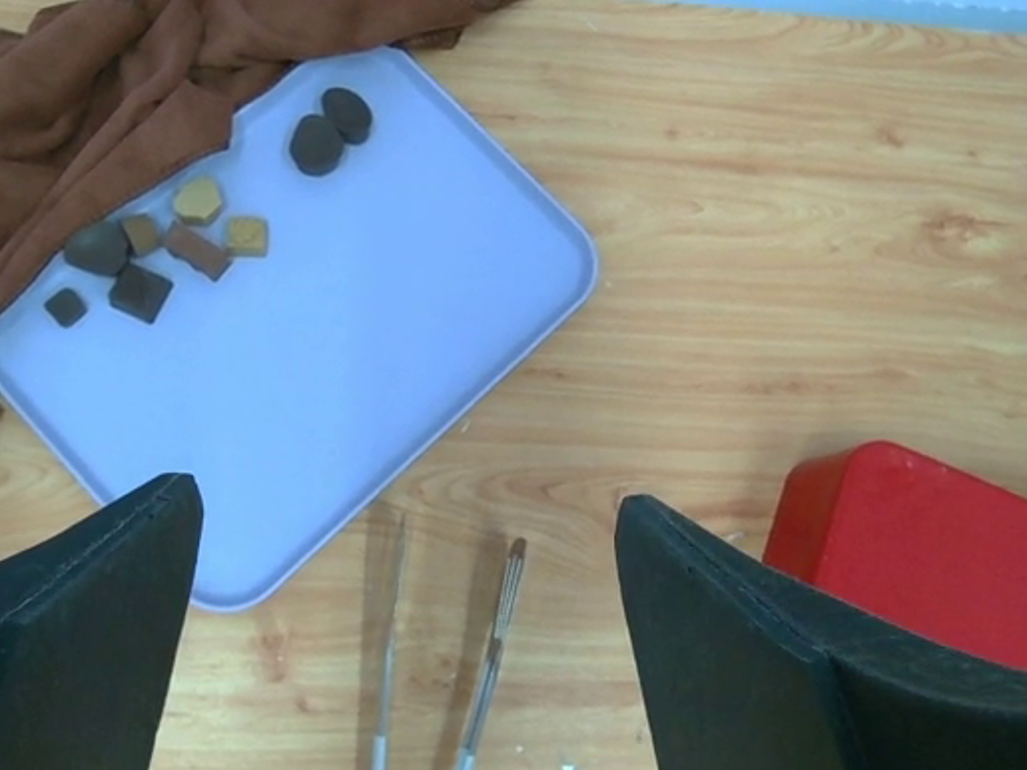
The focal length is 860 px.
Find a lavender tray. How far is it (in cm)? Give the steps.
Position in the image: (387, 350)
Opposite edges: (91, 493), (482, 128)
Size in the image = sqrt((482 - 91)^2 + (493 - 128)^2) = 535 px
Physical size: about 31.1 cm
Depth = focal length * physical size / size in the image = 860 * 31.1 / 535 = 50.0 cm
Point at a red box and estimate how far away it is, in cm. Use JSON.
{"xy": [988, 561], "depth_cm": 42.8}
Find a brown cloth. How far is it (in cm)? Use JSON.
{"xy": [128, 72], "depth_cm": 49.1}
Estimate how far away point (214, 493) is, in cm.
46.5
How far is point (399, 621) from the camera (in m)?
0.463
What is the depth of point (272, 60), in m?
0.510
